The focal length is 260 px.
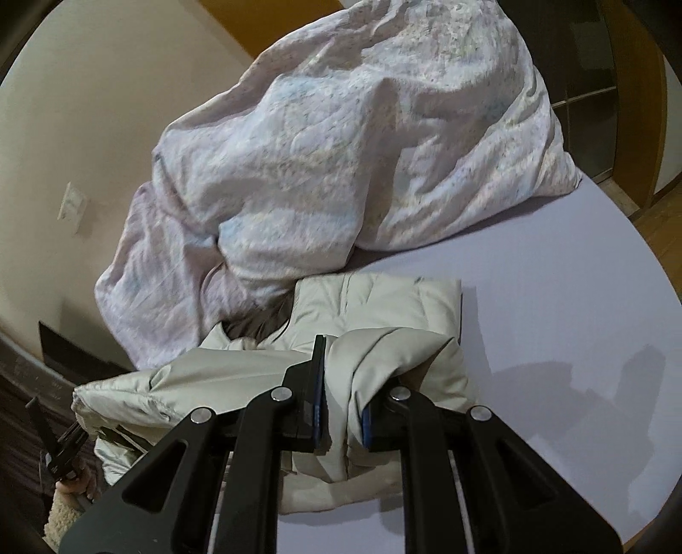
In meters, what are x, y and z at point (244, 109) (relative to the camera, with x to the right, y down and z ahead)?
(-0.141, -0.246, 0.311)

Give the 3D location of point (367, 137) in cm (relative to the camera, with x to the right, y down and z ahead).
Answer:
(3.3, -16.8, 28.5)

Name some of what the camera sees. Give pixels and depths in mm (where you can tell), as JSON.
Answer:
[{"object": "sheet", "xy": [554, 324]}, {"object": "jacket", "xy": [384, 307], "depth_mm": 313}]

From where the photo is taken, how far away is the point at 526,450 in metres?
0.047

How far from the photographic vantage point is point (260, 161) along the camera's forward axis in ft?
1.040

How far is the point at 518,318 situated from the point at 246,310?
0.482 metres

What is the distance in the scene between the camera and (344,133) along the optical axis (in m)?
0.281

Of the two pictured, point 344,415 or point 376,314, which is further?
point 376,314

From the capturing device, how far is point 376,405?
7.8 cm

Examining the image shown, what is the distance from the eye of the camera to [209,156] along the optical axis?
33.7cm

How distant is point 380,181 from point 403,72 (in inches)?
6.12

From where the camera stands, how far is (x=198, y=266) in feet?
1.550

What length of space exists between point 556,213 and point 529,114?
0.158 meters

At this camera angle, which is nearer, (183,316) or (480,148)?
(480,148)

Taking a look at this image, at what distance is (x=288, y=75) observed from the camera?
267mm

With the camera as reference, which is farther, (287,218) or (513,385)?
(287,218)

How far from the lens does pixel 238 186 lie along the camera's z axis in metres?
0.360

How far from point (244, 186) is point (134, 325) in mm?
535
